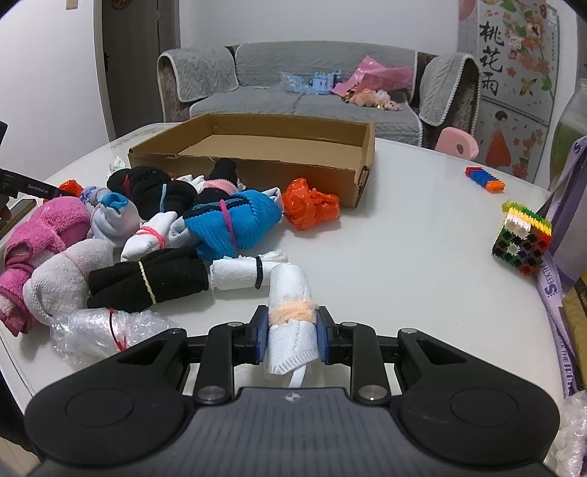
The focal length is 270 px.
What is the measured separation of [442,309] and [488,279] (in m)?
0.069

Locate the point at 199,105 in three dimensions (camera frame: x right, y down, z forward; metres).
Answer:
(-0.498, -0.764, 1.229)

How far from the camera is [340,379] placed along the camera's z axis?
0.129 metres

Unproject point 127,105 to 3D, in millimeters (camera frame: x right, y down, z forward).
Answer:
(-1518, -1324, 1886)

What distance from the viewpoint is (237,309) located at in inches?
7.11

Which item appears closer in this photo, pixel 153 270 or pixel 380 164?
pixel 153 270

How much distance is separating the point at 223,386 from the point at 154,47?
246.7 cm

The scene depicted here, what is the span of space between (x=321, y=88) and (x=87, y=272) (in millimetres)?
1502

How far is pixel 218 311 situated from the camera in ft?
0.587

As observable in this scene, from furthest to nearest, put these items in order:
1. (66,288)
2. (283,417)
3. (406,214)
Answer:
(406,214) > (66,288) > (283,417)

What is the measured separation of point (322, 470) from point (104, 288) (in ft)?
0.581

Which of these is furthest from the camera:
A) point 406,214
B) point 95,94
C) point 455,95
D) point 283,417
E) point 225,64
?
point 225,64

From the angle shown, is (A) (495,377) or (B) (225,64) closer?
(A) (495,377)

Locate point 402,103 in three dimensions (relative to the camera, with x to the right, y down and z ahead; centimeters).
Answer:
(56.7, -76.6, 118.4)

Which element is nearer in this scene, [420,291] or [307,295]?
[307,295]

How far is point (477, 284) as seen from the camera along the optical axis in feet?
0.633

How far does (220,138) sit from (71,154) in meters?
1.340

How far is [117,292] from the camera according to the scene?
150 millimetres

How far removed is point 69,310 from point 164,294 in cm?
7.3

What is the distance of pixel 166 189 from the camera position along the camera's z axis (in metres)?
0.238

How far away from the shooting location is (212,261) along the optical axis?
0.198 meters

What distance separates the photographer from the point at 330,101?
3.832ft

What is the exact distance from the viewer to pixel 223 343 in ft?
0.270
